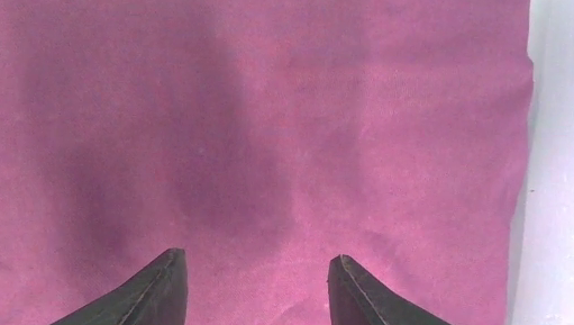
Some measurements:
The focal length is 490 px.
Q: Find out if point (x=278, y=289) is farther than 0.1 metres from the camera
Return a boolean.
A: true
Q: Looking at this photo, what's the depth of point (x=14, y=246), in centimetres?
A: 15 centimetres
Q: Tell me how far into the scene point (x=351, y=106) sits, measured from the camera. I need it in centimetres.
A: 17 centimetres
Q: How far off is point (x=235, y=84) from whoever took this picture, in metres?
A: 0.16 metres
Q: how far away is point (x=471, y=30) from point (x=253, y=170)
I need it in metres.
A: 0.09 metres
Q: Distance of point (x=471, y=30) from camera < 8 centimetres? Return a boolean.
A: false
